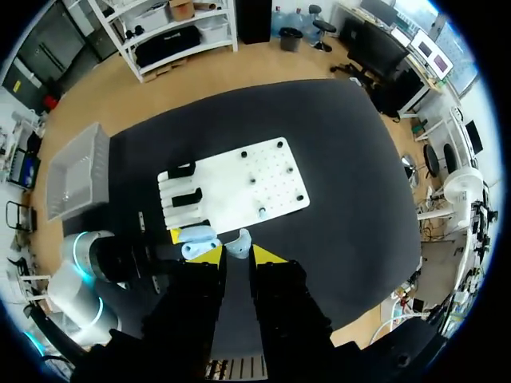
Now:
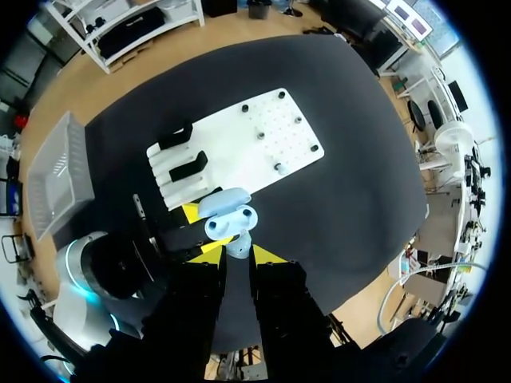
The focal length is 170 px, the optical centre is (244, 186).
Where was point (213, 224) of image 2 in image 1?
[188, 248]
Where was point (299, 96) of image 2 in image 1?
[296, 146]
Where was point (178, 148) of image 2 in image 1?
[183, 180]
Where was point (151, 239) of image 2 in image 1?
[146, 248]
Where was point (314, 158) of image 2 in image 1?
[299, 207]
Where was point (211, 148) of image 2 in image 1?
[209, 185]
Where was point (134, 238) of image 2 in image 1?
[133, 244]
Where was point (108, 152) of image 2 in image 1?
[126, 167]
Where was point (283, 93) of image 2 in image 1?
[281, 143]
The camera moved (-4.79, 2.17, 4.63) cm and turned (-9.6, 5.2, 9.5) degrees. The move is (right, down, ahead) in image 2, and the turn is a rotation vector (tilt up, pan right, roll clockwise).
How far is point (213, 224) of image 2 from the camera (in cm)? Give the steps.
Match in image 1: (188, 248)
Lens distortion: too large to triangulate
Estimated depth ≈ 15.3 cm
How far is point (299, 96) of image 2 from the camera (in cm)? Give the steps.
Match in image 1: (296, 146)
Lens distortion: too large to triangulate
Estimated depth ≈ 30.0 cm
